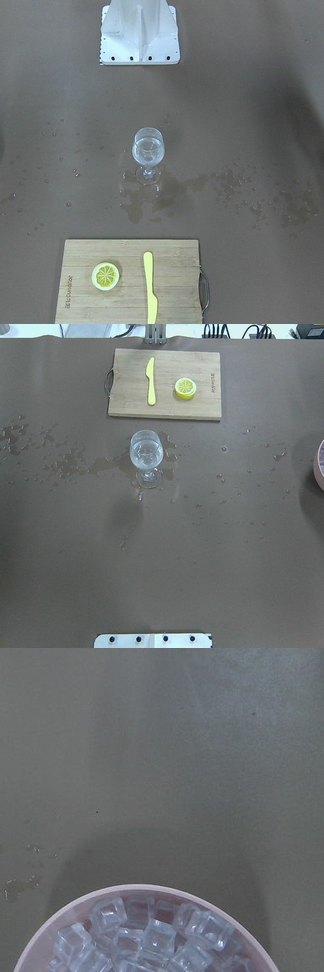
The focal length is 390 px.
**Depth comparison between pixel 67,711 and the ice at 147,958: which is farther?**
Pixel 67,711

**What's the depth to pixel 25,820, in mm?**
About 390 mm

**Find the distance between pixel 18,768 and the camera. Use mm.**
About 398 mm

**How much is the distance from pixel 25,820 to pixel 67,711, in mm?**
About 120 mm

**Give me the range from the camera to pixel 196,671. Use mm.**
About 385 mm

